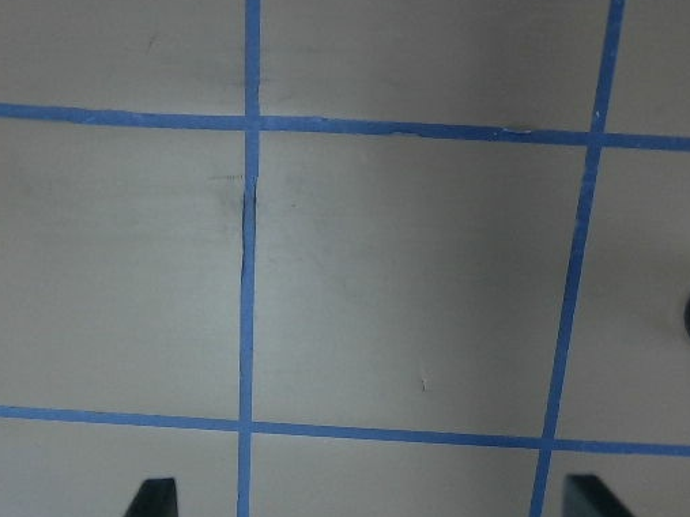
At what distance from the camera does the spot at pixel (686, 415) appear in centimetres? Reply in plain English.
The camera is 50.2 cm from the spot at pixel (686, 415).

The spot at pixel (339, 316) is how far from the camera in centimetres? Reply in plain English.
47.8 cm or so.

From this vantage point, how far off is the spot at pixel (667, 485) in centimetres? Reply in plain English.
Estimated at 51.8 cm.

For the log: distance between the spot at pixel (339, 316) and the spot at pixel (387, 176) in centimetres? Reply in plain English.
About 11.1 cm, straight-line.

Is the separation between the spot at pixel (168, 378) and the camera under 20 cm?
Nope.

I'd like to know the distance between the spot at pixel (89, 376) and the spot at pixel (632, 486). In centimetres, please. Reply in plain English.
Somewhere around 44.4 cm.

